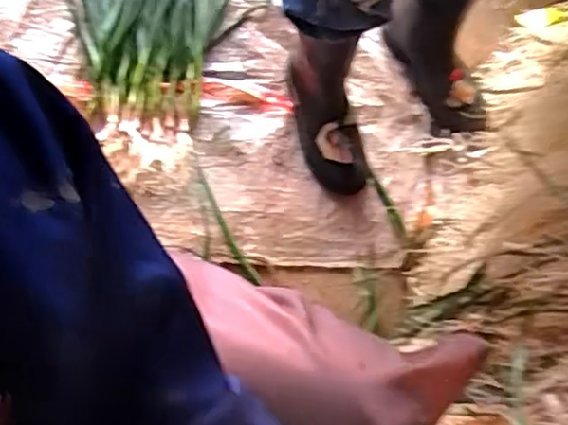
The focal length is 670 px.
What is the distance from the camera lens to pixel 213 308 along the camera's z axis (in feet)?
1.472

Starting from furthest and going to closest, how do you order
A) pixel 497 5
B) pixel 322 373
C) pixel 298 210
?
1. pixel 497 5
2. pixel 298 210
3. pixel 322 373

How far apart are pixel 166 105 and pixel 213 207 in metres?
0.165

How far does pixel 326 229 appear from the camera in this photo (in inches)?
36.11

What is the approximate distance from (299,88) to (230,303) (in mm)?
573

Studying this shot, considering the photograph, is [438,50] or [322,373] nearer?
[322,373]

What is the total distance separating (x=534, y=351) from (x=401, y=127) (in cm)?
48.5

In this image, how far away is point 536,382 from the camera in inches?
19.78

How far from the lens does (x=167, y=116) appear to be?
917mm

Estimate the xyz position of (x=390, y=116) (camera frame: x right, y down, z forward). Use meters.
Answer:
(0.152, -0.141, 0.988)

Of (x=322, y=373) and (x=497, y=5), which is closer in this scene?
(x=322, y=373)

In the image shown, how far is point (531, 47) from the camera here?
0.932 meters

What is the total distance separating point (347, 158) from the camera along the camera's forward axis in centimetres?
90.8

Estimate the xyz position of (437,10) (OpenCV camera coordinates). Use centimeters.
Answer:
(20.3, -27.1, 90.5)

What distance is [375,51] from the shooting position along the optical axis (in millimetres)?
1012

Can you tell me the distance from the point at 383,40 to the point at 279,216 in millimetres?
335

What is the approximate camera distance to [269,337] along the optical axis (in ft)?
1.404

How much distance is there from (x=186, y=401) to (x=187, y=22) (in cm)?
77.5

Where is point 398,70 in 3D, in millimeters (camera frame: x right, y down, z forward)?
(170, -216, 1022)

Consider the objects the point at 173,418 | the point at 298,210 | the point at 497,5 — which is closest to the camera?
the point at 173,418

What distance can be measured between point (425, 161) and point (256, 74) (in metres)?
0.272

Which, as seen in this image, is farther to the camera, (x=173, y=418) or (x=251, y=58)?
(x=251, y=58)

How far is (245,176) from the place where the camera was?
92.3cm
